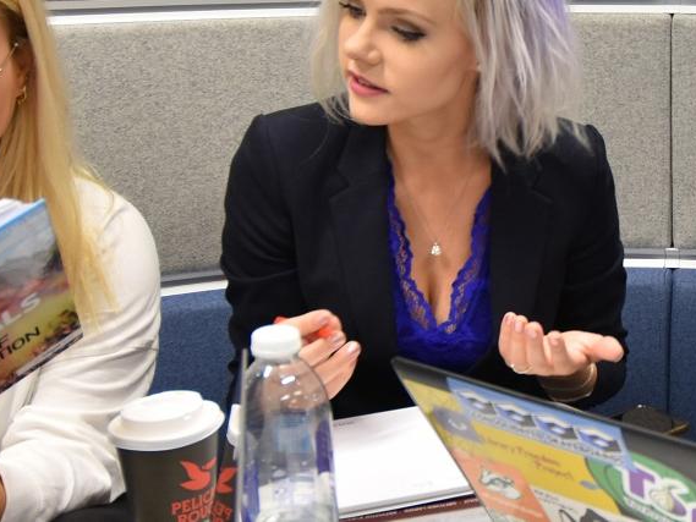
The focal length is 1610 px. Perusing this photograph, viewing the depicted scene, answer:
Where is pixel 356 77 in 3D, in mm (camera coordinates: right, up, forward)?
(12, 217, 1941)

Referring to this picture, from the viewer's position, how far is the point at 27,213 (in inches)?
46.6

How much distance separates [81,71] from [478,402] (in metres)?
1.50

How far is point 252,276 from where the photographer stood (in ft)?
6.91

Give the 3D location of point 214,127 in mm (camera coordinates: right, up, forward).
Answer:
(-198, 204, 2560)

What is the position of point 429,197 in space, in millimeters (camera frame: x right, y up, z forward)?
(106, 82, 2111)

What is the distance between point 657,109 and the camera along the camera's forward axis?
8.43 ft

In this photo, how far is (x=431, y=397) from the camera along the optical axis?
3.72ft

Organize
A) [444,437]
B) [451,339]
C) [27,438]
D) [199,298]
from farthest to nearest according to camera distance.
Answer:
[199,298]
[451,339]
[27,438]
[444,437]

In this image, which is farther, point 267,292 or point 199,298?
point 199,298

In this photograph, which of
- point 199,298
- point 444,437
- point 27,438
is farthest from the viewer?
point 199,298

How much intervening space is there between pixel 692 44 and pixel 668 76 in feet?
0.22

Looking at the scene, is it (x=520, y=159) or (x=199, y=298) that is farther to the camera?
(x=199, y=298)

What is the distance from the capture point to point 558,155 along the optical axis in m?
2.09

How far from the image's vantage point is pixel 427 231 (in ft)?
6.87

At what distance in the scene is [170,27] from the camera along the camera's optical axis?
2503 mm

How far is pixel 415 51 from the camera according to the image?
1.93m

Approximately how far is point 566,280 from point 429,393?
3.34 ft

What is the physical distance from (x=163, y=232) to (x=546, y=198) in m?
0.77

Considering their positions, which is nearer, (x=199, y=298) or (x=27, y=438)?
(x=27, y=438)

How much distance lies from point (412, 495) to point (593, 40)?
1325 mm

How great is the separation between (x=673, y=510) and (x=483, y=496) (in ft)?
0.64

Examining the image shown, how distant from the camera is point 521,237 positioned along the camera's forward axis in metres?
2.05
